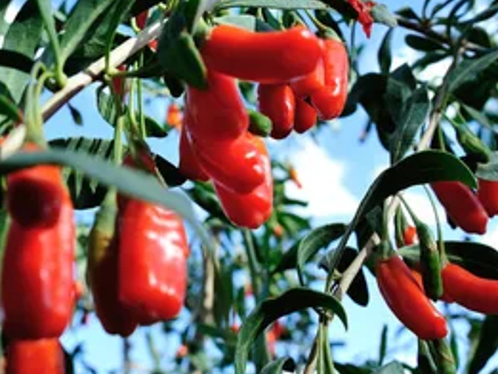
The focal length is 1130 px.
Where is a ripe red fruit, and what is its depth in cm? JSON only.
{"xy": [39, 279], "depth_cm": 13.2}
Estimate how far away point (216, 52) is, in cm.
16.2
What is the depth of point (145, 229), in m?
0.14
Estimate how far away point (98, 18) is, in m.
0.17
